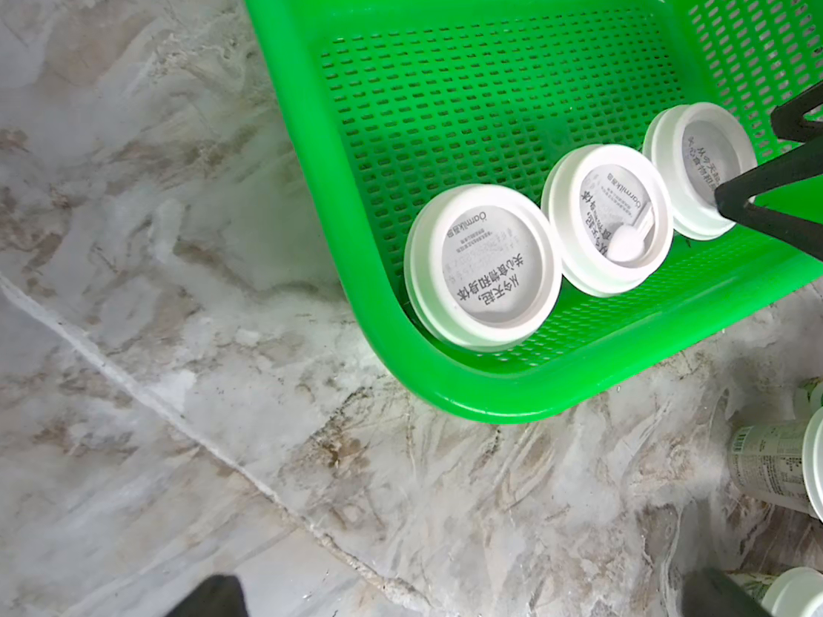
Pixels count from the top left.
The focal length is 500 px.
offset from gripper axis to the green basket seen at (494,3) (cm; positive means right and up) ... (2, 11)
